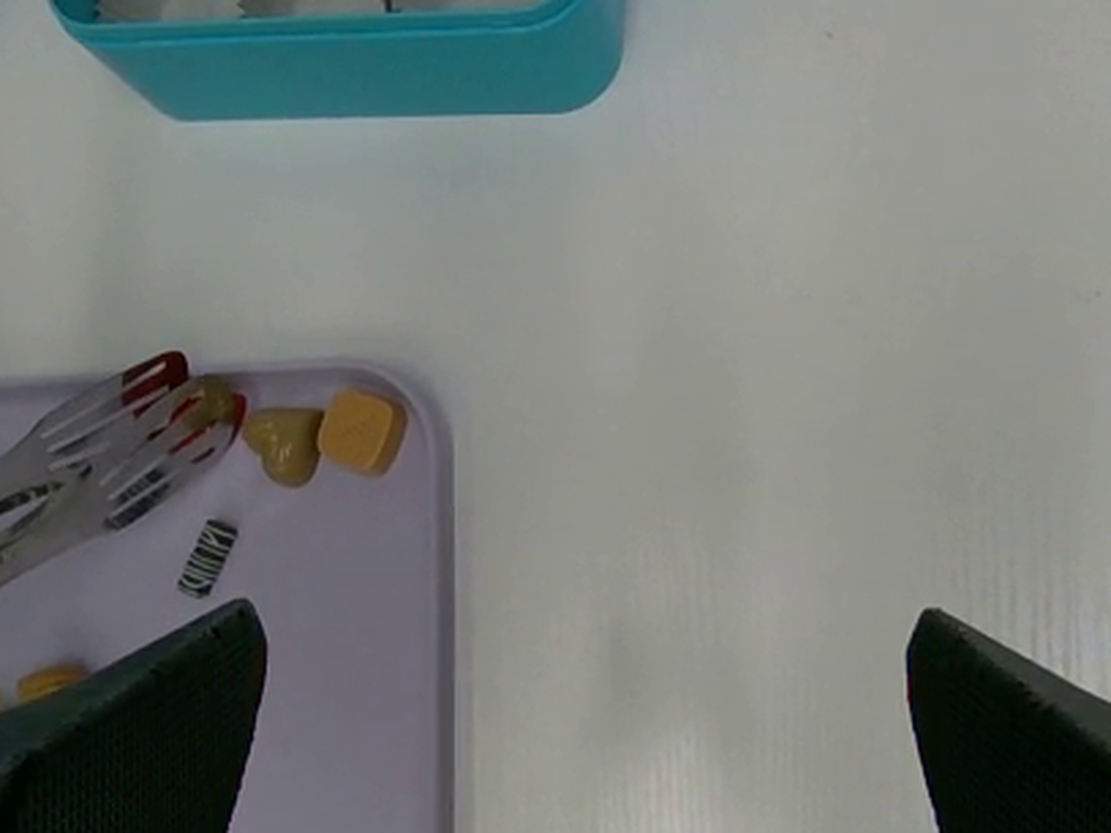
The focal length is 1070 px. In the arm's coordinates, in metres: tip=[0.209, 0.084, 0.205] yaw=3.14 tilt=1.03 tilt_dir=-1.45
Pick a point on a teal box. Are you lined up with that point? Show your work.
Teal box: at (551, 55)
Going straight down, the gripper lands at: (706, 646)
Gap right in the picture ≈ -0.044 m
Gap up in the picture ≈ 0.184 m
Picture right, in the arm's axes = (cos(yaw), sin(yaw)) = (cos(3.14), sin(3.14)) = (-1.000, 0.002)
Picture up, in the arm's axes = (-sin(yaw), cos(yaw)) = (-0.002, -1.000)
Move = gap right * picture right + gap up * picture up = -0.044 * (-1.000, 0.002) + 0.184 * (-0.002, -1.000) = (0.044, -0.184) m
Target = tip + move = (0.209, 0.084) + (0.044, -0.184) = (0.253, -0.100) m
Distance to move = sqrt(0.044^2 + (-0.184)^2) = 0.189 m
Lined up (within 0.02 m)? 0.189 >= 0.02, so no
